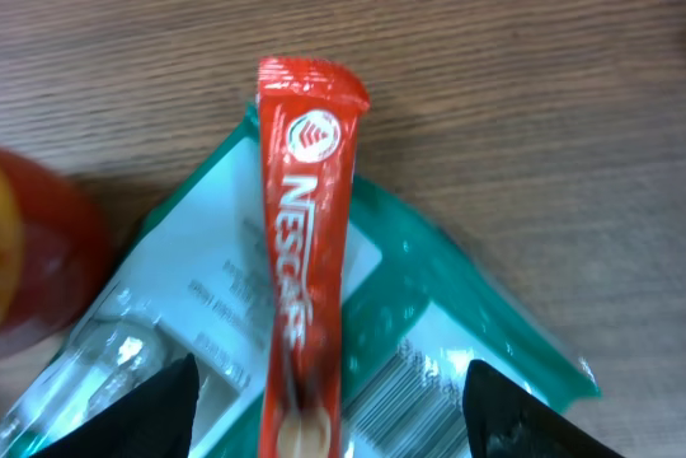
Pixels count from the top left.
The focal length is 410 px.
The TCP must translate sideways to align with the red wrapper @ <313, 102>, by 0.2 in left.
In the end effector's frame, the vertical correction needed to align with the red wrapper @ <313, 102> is 2.2 in up.
